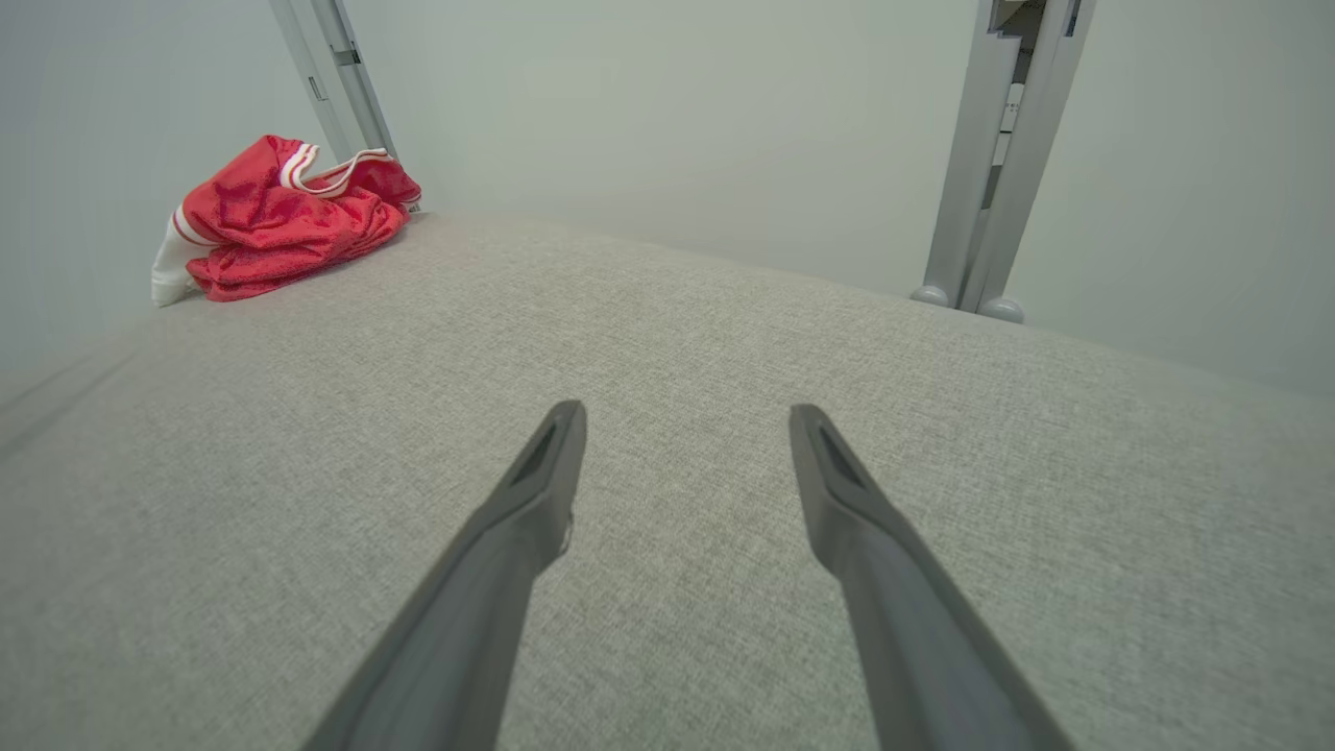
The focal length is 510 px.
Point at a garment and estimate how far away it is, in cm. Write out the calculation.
Position in the image: (266, 225)
Edge pixels: (157, 255), (397, 163)
Size in pixels = √((397 - 157)² + (255 - 163)²) = 257 px
Physical size ≈ 18.9 cm
Distance from the camera = focal length · physical size / size in pixels = 510 · 18.9 / 257 = 37.5 cm
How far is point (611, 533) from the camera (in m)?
0.159
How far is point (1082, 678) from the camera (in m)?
0.115
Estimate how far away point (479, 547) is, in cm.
7.0
